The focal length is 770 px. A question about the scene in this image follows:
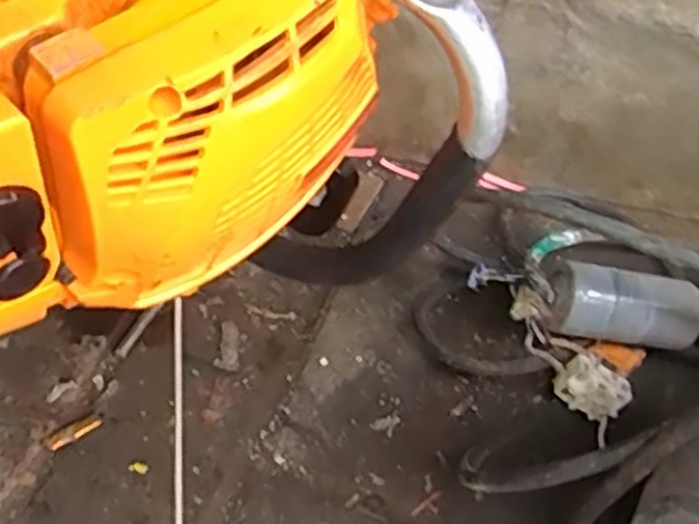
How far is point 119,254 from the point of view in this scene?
309 mm

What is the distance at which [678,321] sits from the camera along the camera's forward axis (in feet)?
1.72

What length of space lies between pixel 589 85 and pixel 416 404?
29.9cm

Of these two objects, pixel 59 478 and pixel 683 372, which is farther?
pixel 683 372

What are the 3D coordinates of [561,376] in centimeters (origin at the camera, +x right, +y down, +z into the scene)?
(14.6, 7.9, 52.6)

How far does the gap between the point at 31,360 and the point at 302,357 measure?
7.72 inches

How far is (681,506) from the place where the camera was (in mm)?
327

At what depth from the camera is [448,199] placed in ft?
1.20

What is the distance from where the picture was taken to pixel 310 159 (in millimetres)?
333

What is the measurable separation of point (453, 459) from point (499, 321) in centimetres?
12.5

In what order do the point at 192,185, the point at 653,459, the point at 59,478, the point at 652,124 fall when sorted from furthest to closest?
1. the point at 652,124
2. the point at 59,478
3. the point at 653,459
4. the point at 192,185

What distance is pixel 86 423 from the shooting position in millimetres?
521

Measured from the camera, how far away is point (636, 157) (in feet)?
2.20

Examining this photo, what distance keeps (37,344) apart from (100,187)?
33.5 centimetres

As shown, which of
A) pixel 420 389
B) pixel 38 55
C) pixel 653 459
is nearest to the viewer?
pixel 38 55

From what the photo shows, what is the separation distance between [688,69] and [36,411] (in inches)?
21.44

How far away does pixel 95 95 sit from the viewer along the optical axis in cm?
24.7

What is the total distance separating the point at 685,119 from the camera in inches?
24.69

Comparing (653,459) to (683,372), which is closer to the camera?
(653,459)

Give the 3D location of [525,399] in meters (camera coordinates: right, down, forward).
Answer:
(0.129, 0.100, 0.558)

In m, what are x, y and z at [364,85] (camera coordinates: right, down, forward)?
(0.007, -0.077, 0.338)

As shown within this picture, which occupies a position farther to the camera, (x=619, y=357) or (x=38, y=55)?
(x=619, y=357)

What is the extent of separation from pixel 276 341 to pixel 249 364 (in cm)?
3.1
